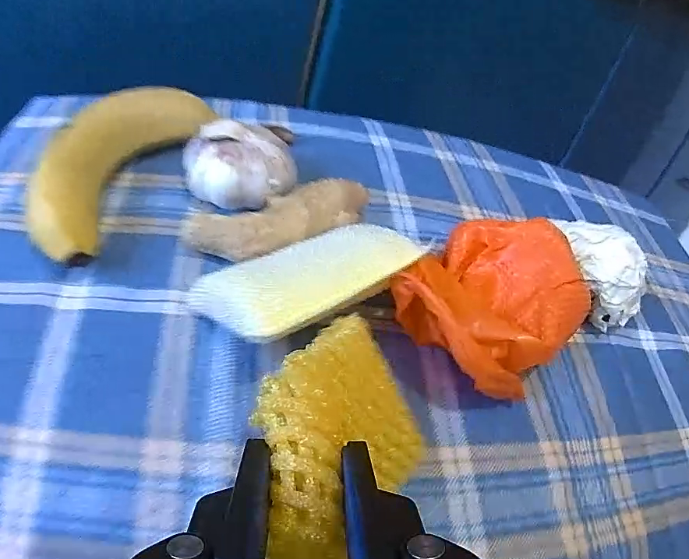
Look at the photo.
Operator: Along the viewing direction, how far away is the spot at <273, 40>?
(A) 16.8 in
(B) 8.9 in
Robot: A
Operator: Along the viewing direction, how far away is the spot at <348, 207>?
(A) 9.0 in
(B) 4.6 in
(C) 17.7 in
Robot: A
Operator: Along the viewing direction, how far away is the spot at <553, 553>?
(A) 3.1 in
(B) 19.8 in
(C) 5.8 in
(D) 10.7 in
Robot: C
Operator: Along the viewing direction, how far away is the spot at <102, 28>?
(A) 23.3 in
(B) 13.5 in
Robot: B
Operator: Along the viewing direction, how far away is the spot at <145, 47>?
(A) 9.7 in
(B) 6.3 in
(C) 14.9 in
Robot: C
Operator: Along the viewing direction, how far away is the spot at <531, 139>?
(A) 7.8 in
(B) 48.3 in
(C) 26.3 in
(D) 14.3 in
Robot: C
